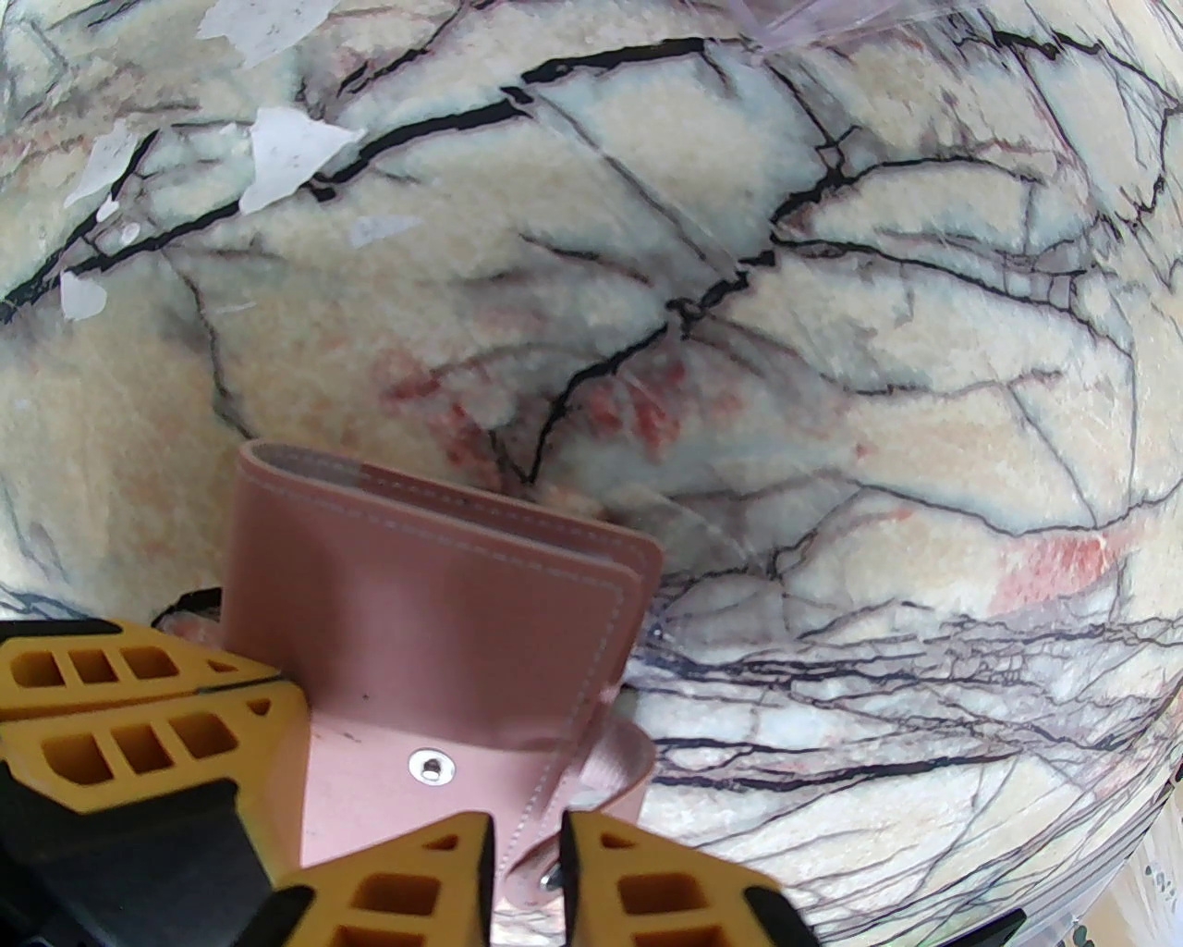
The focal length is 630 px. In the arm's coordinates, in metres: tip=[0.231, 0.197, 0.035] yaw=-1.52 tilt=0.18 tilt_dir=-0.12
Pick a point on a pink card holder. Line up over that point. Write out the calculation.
Pink card holder: pixel (454, 633)
Going straight down, the gripper lands at: (542, 722)
Error right in the picture: about -0.015 m
Error up in the picture: about 0.019 m
Picture right, in the arm's axes = (cos(yaw), sin(yaw)) = (cos(-1.52), sin(-1.52)) = (0.051, -0.999)
Picture up, in the arm's axes = (-sin(yaw), cos(yaw)) = (0.999, 0.051)
Move = error right * picture right + error up * picture up = -0.015 * (0.051, -0.999) + 0.019 * (0.999, 0.051) = (0.018, 0.016) m
Goal = tip + move = (0.231, 0.197) + (0.018, 0.016) = (0.249, 0.213) m
Distance to move = sqrt(0.018^2 + 0.016^2) = 0.024 m
Already lined up (within 0.02 m)? 0.024 >= 0.02, so no
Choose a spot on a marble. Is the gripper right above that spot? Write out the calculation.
Marble: pixel (839, 320)
Going straight down, the gripper lands at: (542, 722)
Error right in the picture: about 0.060 m
Error up in the picture: about 0.070 m
Picture right, in the arm's axes = (cos(yaw), sin(yaw)) = (cos(-1.52), sin(-1.52)) = (0.051, -0.999)
Picture up, in the arm's axes = (-sin(yaw), cos(yaw)) = (0.999, 0.051)
Move = error right * picture right + error up * picture up = 0.060 * (0.051, -0.999) + 0.070 * (0.999, 0.051) = (0.073, -0.056) m
Goal = tip + move = (0.231, 0.197) + (0.073, -0.056) = (0.304, 0.141) m
Distance to move = sqrt(0.073^2 + (-0.056)^2) = 0.092 m
Lined up (within 0.02 m)? 0.092 >= 0.02, so no
